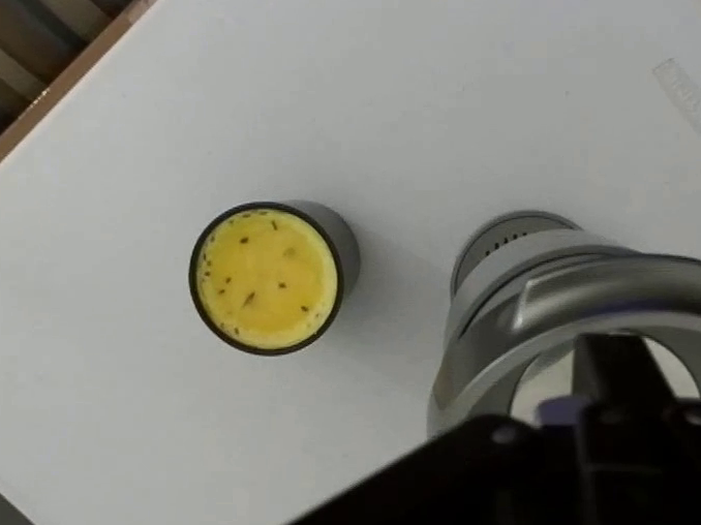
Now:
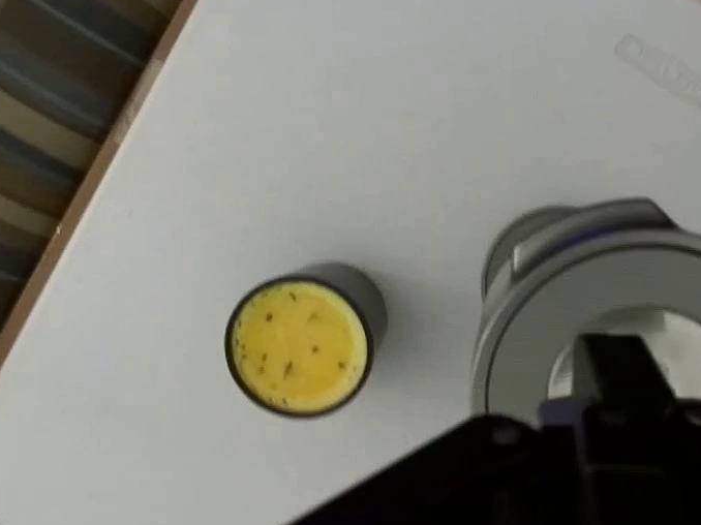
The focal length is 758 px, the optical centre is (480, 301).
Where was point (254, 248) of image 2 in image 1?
[243, 169]
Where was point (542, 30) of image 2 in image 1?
[587, 33]
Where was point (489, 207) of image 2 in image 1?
[489, 192]
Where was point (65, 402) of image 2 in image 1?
[3, 272]
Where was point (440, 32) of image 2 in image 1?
[488, 6]
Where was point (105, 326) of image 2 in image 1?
[67, 206]
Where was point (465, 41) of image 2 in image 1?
[510, 22]
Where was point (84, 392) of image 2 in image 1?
[26, 267]
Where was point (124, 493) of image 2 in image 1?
[40, 381]
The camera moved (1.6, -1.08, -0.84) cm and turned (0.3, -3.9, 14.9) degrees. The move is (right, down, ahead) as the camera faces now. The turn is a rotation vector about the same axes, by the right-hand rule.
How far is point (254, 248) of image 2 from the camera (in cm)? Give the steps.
Same point in image 1: (243, 169)
Lens distortion: small
Without the rotation = (243, 169) rotated by (-0.3, 3.9, -14.9) degrees = (273, 233)
Parallax in x = 273 − 254 = 19 px
Pixels from centre = 273 − 480 = -207 px
Depth = (focal length × move right − pixels from centre × move ahead) ÷ parallax = (758 × 1.6 − (-207) × (-0.84)) ÷ 19 = (1212.8 − 173.88) ÷ 19 = 1038.92 ÷ 19 = 54.7 cm
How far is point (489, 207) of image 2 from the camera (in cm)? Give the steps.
Same point in image 1: (489, 192)
Lens distortion: small
Without the rotation = (489, 192) rotated by (-0.3, 3.9, -14.9) degrees = (512, 190)
Parallax in x = 512 − 489 = 23 px
Pixels from centre = 512 − 480 = 32 px
Depth = (focal length × move right − pixels from centre × move ahead) ÷ parallax = (758 × 1.6 − 32 × (-0.84)) ÷ 23 = (1212.8 − (-26.88)) ÷ 23 = 1239.68 ÷ 23 = 53.9 cm
